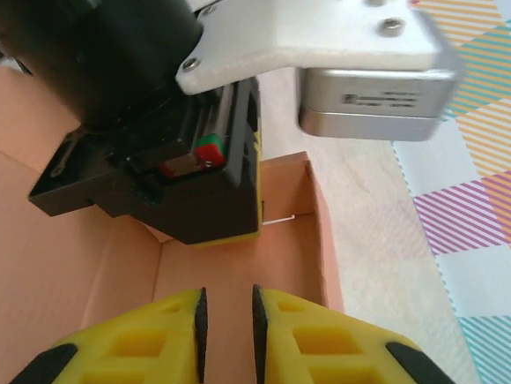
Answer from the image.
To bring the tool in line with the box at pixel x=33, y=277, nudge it left.
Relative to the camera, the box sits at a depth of 14.9 centimetres.
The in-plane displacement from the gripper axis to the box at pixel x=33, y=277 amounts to 8.5 centimetres to the left and 3.3 centimetres down.
